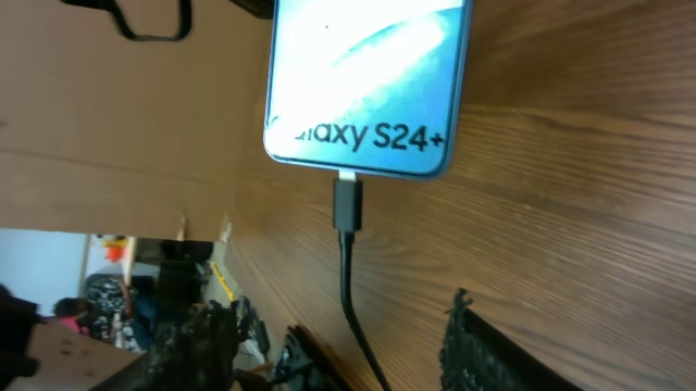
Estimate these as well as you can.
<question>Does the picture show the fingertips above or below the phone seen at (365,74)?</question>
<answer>below</answer>
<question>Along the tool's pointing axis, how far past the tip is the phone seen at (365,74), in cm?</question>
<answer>6.0 cm</answer>
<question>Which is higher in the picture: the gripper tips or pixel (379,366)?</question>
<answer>the gripper tips</answer>
